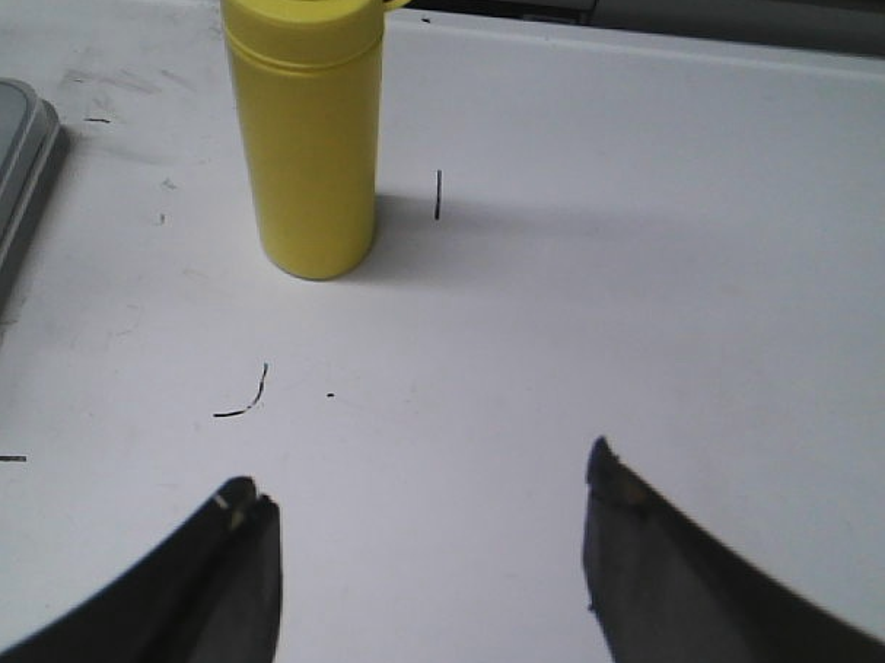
If the fingertips moved straight toward the scale near (8, 139) and could travel 0.3 m, would they reach it? Nope
If the robot picked up the bottle near (306, 51), would it need to carry it left or right to reach the scale near (8, 139)? Left
